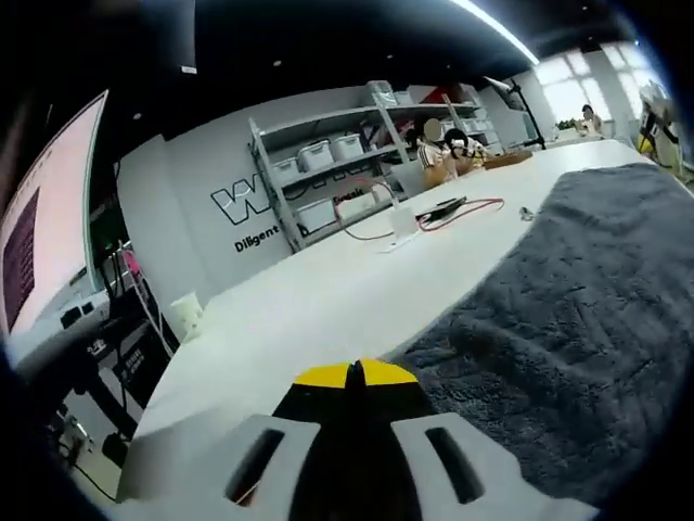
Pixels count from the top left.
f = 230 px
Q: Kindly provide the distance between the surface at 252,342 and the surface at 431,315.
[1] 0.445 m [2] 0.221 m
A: 2
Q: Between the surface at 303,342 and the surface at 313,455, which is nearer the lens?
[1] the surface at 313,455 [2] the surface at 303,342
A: 1
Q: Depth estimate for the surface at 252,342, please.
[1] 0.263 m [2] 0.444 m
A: 1
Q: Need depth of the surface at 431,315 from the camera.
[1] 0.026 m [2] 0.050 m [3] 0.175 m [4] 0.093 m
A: 3
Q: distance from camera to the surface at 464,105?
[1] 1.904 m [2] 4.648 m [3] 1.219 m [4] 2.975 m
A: 4
